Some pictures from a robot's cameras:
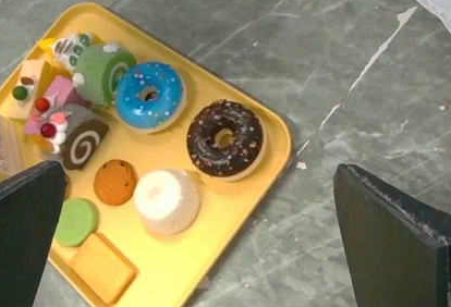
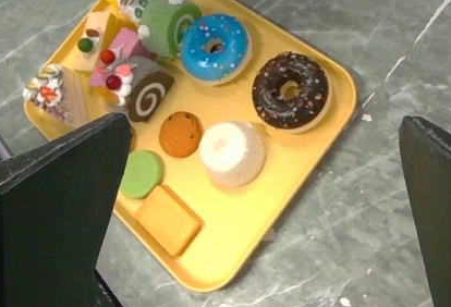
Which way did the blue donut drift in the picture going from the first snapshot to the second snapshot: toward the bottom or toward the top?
toward the top
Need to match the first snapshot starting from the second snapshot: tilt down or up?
up
